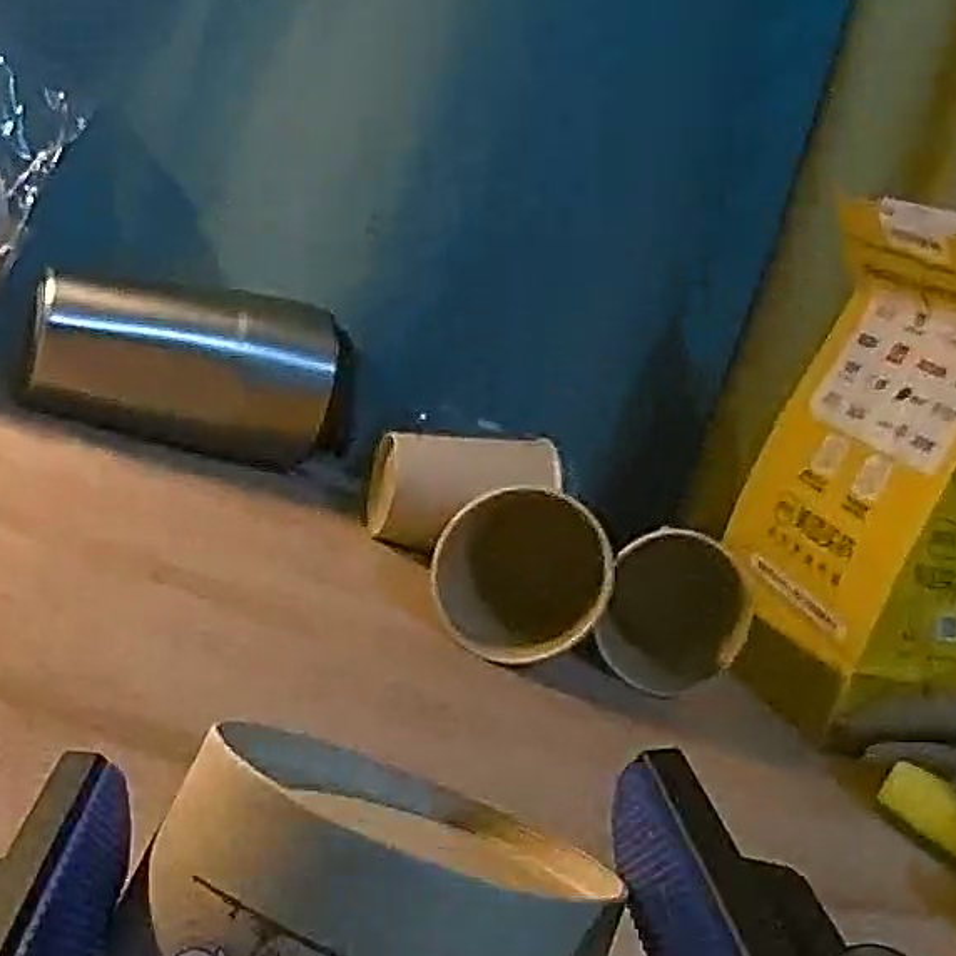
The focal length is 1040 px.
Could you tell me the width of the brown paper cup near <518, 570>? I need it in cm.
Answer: 7.4 centimetres
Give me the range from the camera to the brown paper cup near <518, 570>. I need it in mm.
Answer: 447 millimetres
